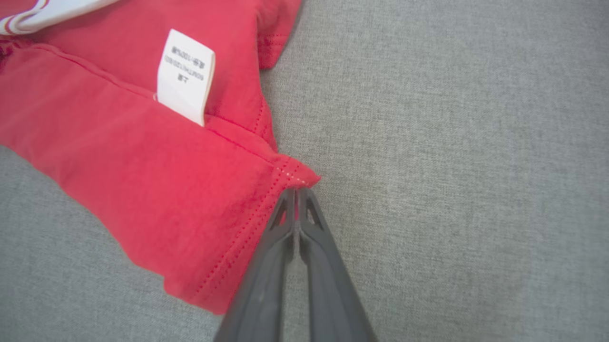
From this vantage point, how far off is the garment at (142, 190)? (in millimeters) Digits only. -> 119
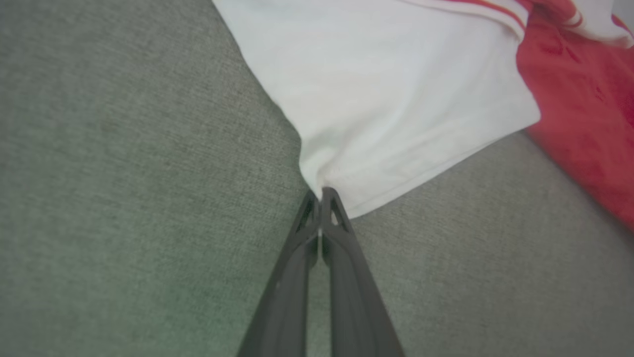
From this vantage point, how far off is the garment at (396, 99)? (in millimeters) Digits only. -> 113
